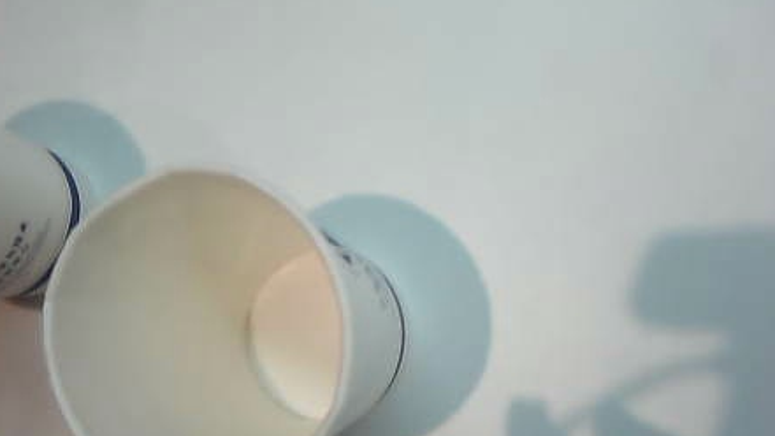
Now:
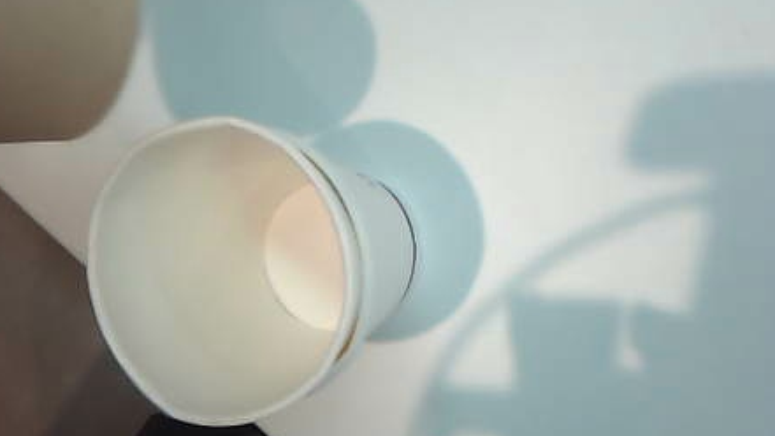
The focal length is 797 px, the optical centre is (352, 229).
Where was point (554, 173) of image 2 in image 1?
[171, 95]
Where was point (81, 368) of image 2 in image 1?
out of view
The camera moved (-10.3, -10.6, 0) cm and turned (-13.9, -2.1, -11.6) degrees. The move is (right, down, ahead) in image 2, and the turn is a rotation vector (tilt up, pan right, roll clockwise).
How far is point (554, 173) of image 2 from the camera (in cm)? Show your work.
Match in image 1: (171, 95)
Lens distortion: small
With the camera's turn undone = (171, 95) rotated by (13.9, 2.1, 11.6) degrees = (242, -148)
Disparity in y = -148 - 173 = -321 px
Pixels from centre = -148 - 229 = -377 px
Depth = (focal length * move down - pixels from centre * move ahead) / disparity = (797 * (-10.6) - (-377) * 0) / (-321) = (-8448.2 - 0) / (-321) = -8448.2 / (-321) = 26.3 cm
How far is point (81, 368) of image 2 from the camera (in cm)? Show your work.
Match in image 1: out of view, so can't triangulate
Depth by eye ~ 125.9 cm
